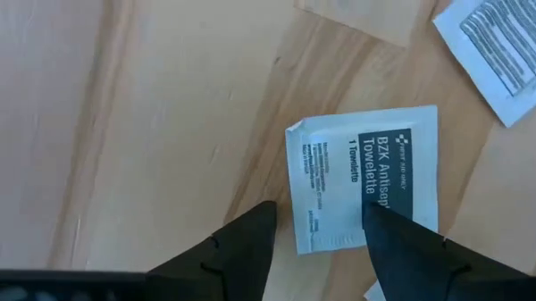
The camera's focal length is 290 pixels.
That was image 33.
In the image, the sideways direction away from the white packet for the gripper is left.
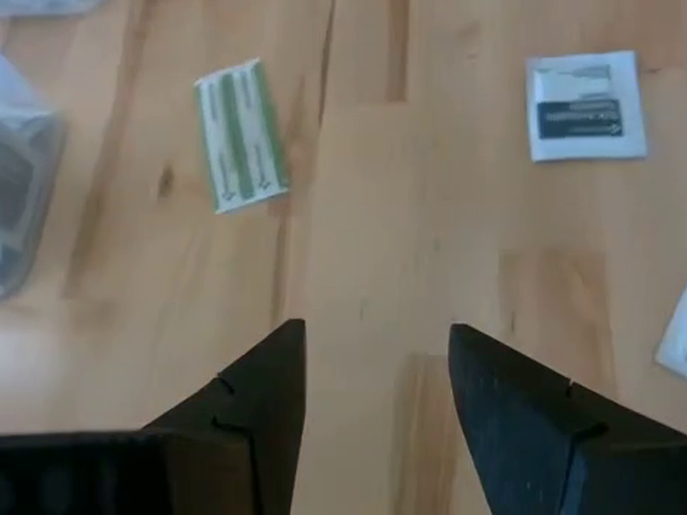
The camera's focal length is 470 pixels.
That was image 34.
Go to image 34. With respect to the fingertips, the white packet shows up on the right side of the frame.
